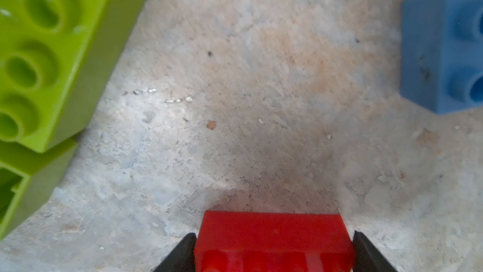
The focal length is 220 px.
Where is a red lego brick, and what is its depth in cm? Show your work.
Position in the image: (264, 256)
Endpoints: (194, 256), (354, 256)
Span in the image = 354 - 194 = 160 px
Physical span ~ 6.0 cm
Distance from the camera = focal length * physical span / span in the image = 220 * 6.0 / 160 = 8.2 cm
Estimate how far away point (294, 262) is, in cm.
8.0
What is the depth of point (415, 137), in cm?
9.3
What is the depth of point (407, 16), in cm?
7.3
